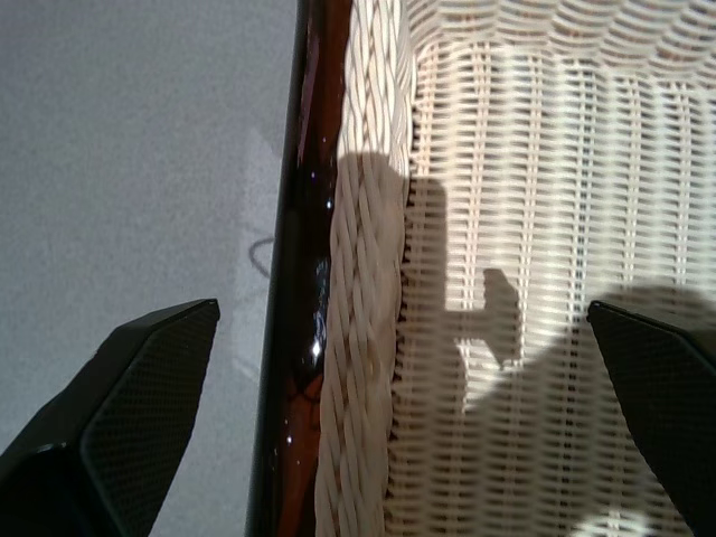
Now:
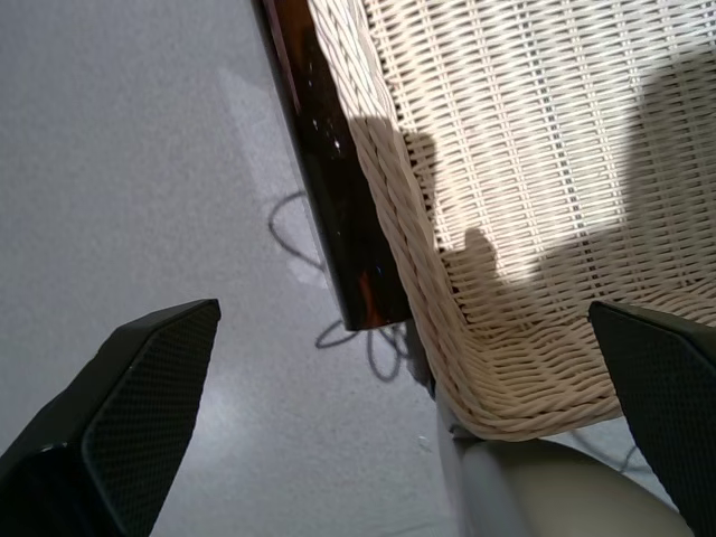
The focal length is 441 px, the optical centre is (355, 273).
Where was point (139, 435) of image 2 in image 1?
on the gripper
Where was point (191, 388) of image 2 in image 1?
on the gripper
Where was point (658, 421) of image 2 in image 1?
on the gripper
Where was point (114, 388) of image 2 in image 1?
on the gripper
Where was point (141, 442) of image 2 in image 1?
on the gripper
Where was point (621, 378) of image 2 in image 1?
on the gripper
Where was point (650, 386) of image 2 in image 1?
on the gripper
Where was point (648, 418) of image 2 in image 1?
on the gripper
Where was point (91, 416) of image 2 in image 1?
on the gripper
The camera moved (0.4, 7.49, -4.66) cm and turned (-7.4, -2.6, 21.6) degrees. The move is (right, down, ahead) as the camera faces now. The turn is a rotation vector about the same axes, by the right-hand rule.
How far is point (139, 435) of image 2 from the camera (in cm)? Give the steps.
Same point in image 1: it moves with the camera, so can't triangulate
Depth ~ 7.5 cm
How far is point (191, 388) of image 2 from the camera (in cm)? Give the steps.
Same point in image 1: it moves with the camera, so can't triangulate
Depth ~ 9.6 cm
